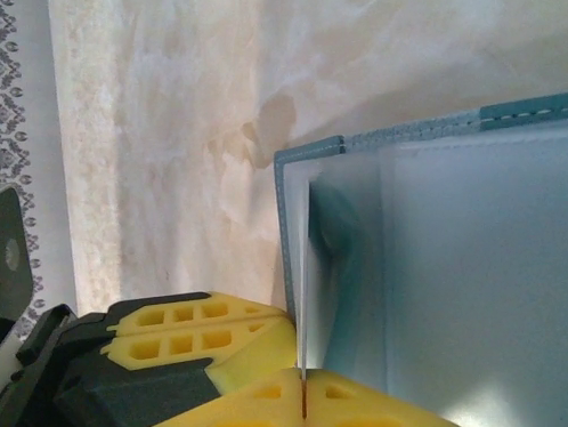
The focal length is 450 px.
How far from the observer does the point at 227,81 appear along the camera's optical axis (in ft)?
0.67

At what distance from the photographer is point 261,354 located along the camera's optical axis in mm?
150

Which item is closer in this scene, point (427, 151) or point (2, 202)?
point (427, 151)

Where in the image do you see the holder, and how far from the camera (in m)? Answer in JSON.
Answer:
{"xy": [527, 288], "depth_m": 0.087}

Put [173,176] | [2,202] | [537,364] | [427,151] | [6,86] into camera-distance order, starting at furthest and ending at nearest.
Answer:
[6,86], [173,176], [2,202], [427,151], [537,364]

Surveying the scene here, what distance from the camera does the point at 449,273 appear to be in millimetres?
102

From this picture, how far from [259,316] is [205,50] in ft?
0.43

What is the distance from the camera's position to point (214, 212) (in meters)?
0.23

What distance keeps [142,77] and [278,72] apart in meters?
0.17

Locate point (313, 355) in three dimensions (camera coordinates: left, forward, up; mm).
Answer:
(-10, 147, -47)

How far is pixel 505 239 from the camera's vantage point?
0.295 ft

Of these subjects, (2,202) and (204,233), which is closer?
(2,202)

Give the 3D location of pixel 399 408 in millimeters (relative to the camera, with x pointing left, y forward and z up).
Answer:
(-19, 71, -32)

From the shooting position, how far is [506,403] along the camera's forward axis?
0.09 metres

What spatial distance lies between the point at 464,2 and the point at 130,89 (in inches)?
10.69

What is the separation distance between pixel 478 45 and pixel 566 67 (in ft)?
0.07

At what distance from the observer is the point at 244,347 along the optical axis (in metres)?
0.14

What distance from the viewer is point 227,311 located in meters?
0.17
